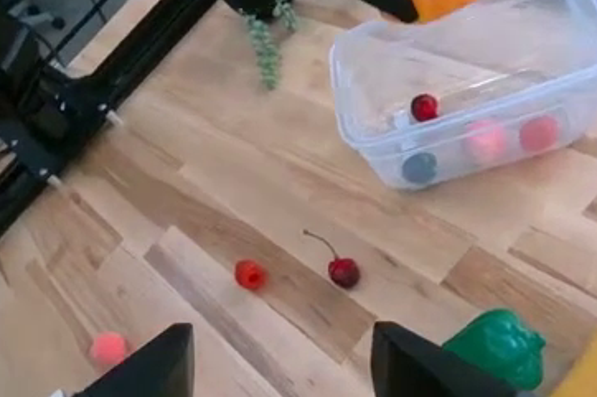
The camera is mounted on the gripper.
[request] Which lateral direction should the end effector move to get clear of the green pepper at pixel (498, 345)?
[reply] Left.
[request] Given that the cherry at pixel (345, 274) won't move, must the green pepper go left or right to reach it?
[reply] Left.
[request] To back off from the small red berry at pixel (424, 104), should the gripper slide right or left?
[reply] Left.
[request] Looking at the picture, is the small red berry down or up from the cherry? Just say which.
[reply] Up.
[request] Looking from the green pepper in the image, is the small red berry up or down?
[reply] Up.
